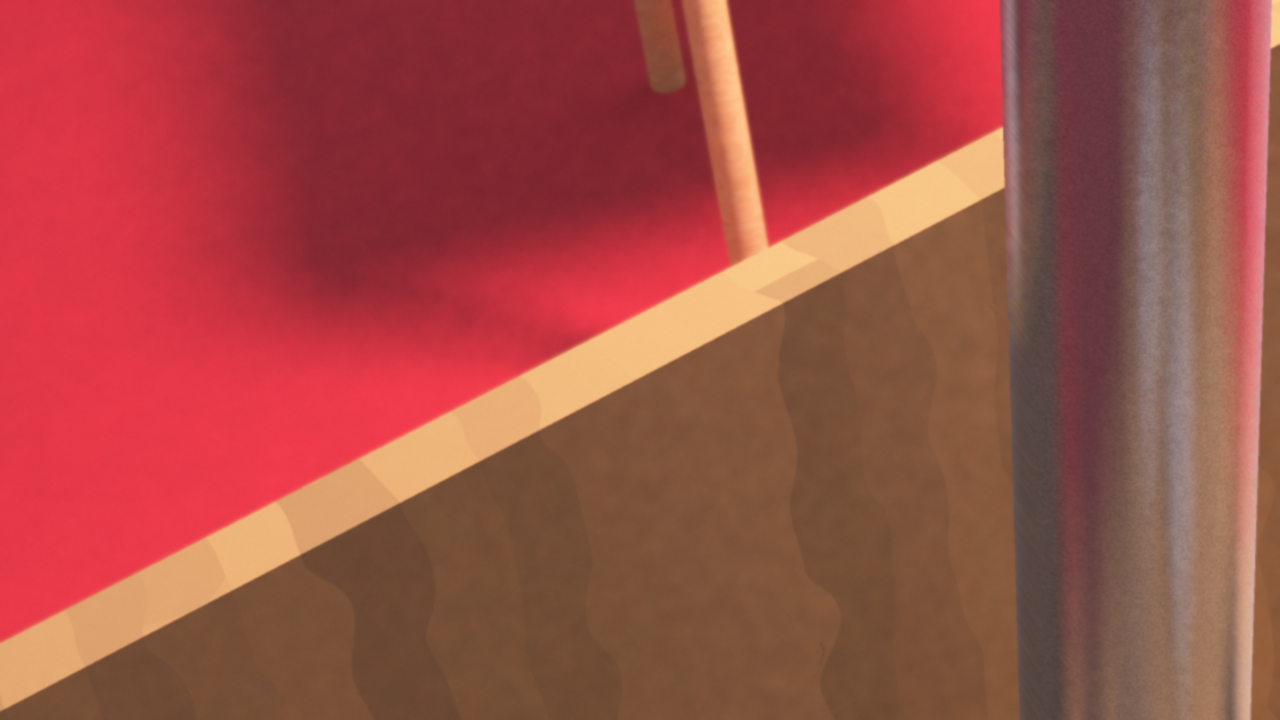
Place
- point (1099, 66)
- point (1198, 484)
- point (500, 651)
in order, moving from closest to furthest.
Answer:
point (1099, 66) → point (1198, 484) → point (500, 651)

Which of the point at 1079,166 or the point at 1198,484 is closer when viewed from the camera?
the point at 1079,166

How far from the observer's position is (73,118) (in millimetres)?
2866

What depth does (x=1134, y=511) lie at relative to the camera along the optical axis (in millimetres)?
674

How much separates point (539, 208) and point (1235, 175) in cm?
204.6

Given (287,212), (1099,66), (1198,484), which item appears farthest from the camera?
(287,212)

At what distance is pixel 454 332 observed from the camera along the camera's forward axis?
2.564m

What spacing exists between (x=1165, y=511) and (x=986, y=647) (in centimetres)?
24.6

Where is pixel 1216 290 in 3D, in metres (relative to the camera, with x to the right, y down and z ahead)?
(0.106, -0.013, 0.645)

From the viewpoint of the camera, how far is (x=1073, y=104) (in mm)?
618

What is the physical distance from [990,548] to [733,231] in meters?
1.490

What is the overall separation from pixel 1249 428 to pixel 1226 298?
39 mm

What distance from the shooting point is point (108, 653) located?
2.488 feet

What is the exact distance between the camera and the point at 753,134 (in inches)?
106.18

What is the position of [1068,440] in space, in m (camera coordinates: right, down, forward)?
(0.082, 0.015, 0.669)

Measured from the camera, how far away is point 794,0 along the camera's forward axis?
283.2 cm

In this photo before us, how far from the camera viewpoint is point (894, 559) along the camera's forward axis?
2.886ft

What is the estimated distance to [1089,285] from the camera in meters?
0.643

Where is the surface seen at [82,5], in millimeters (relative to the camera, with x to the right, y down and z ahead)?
(-478, -304, 3000)

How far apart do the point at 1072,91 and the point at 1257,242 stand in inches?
2.23

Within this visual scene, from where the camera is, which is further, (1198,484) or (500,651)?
(500,651)
